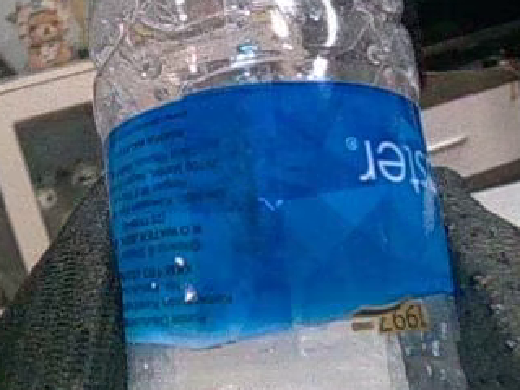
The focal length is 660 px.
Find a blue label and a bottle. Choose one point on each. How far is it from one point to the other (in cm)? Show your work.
Blue label: at (275, 205), depth ≈ 6.8 cm
Bottle: at (225, 18), depth ≈ 7.7 cm
Difference across the image ≈ 2.2 cm
Depth difference = 7.7 − 6.8 = 0.9 cm
Straight-line distance = √(difference across the image² + depth difference²) = √(2.2² + 0.9²) = 2.4 cm
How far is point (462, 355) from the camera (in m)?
0.073
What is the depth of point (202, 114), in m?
0.071
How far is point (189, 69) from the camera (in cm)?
7.6
